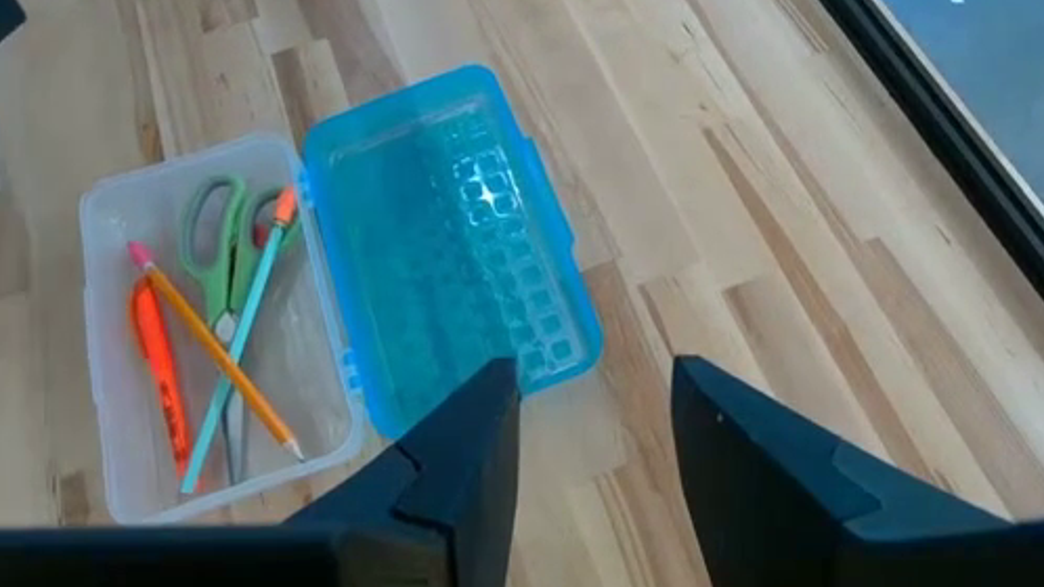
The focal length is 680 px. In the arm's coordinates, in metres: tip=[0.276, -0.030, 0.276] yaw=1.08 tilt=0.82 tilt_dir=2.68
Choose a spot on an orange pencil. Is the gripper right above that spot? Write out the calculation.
Orange pencil: at (216, 355)
Where the gripper would land: (579, 540)
Error right in the picture ≈ -0.209 m
Error up in the picture ≈ 0.099 m
Picture right, in the arm's axes = (cos(yaw), sin(yaw)) = (cos(1.08), sin(1.08)) = (0.471, 0.882)
Picture up, in the arm's axes = (-sin(yaw), cos(yaw)) = (-0.882, 0.471)
Move = error right · picture right + error up · picture up = -0.209 · (0.471, 0.882) + 0.099 · (-0.882, 0.471) = (-0.186, -0.138) m
New position = tip + move = (0.276, -0.030) + (-0.186, -0.138) = (0.090, -0.168) m
Length of the move = √((-0.186)² + (-0.138)²) = 0.232 m
Lined up (within 0.02 m)? 0.232 ≥ 0.02, so no
